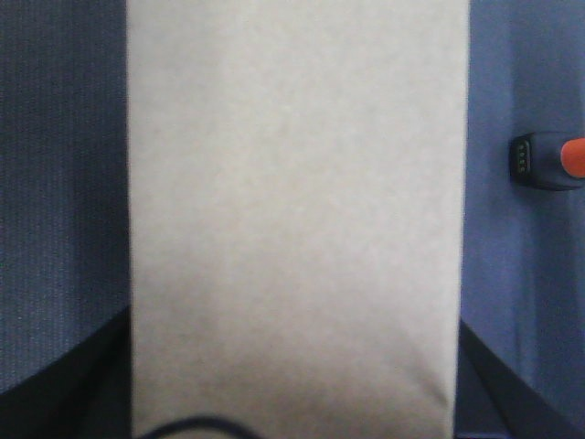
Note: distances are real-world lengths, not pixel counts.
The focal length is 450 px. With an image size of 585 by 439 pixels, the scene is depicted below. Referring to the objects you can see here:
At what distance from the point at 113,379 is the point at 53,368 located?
1.1cm

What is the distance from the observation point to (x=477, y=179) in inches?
11.69

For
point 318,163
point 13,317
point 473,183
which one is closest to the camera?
point 318,163

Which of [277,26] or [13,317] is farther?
[13,317]

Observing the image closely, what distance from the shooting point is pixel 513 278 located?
1.006 feet

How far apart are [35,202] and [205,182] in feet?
0.47

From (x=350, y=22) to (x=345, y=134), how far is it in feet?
0.06

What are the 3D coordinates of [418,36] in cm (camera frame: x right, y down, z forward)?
(2.1, -2.6, 7.2)

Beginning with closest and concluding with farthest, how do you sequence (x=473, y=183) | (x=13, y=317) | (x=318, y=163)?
(x=318, y=163), (x=13, y=317), (x=473, y=183)

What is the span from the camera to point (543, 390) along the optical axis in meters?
0.30

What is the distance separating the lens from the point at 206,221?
0.07m

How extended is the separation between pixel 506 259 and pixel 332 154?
27.6 centimetres

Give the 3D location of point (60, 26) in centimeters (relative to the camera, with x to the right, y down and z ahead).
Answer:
(-9.2, -7.2, 18.9)

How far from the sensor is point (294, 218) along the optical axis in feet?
0.23

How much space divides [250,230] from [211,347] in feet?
0.06

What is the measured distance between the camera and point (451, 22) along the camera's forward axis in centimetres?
7.3

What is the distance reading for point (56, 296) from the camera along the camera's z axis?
0.18m

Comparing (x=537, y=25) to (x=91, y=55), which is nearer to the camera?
(x=91, y=55)

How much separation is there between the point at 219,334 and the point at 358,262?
0.03 m

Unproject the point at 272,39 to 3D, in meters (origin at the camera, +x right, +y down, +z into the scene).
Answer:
(-0.002, -0.025, 0.072)

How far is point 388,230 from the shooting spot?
0.235 ft

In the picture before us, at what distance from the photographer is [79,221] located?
0.19 meters
